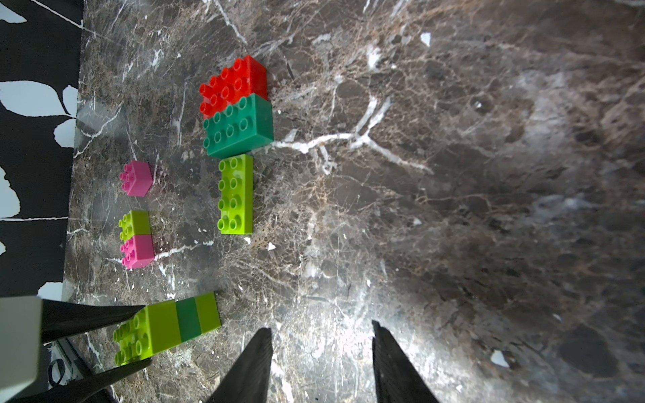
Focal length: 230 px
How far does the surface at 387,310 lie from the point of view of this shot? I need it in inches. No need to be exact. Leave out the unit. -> 5
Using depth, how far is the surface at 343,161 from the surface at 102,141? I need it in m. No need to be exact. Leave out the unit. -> 0.50
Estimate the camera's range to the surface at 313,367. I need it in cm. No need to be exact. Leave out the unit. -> 16
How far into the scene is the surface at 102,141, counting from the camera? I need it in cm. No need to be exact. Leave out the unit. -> 42
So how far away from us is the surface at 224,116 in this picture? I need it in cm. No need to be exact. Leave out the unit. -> 19
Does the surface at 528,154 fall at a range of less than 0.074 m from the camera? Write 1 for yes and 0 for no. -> 0
